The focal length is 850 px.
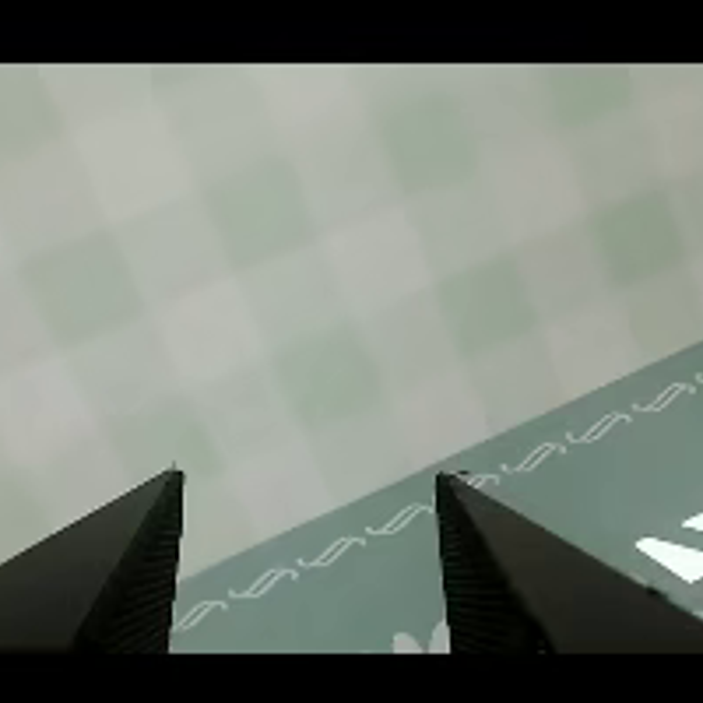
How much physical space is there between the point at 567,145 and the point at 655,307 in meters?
0.087

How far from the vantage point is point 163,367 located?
0.359 meters

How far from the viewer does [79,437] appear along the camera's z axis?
356 mm

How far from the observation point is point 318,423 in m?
0.377

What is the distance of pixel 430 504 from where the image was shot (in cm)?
39.4

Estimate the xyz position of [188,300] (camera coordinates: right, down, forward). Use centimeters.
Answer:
(-6.9, -2.2, 35.8)

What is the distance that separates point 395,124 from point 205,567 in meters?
0.213

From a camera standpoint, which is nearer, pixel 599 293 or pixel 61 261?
pixel 61 261

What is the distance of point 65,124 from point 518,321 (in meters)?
0.213

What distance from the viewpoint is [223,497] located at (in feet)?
1.223

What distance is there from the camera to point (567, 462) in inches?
15.92

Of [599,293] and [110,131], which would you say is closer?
[110,131]

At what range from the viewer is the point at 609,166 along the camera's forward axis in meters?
0.390

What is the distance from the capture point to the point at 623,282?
1.309ft

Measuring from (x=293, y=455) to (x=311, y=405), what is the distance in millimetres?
24

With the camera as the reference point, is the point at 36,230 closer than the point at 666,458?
Yes

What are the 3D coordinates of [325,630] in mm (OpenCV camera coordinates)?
(-12, 131, 392)

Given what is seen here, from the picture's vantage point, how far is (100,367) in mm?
354

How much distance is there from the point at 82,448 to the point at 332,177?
15.8 centimetres

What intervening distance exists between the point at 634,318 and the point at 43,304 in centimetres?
26.6

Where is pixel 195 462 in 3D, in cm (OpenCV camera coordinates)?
(-6.9, 4.9, 36.8)
